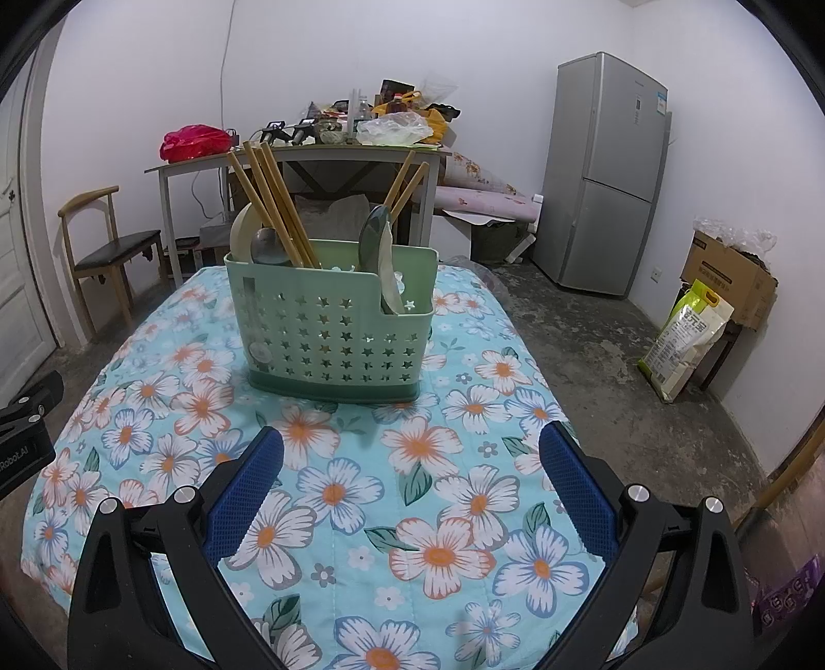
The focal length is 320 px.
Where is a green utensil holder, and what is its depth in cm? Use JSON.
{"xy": [316, 333], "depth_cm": 25.8}
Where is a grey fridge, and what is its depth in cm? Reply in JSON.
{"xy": [608, 145], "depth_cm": 131.4}
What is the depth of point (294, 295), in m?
0.235
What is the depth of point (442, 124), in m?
1.534
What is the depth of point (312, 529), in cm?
18.9
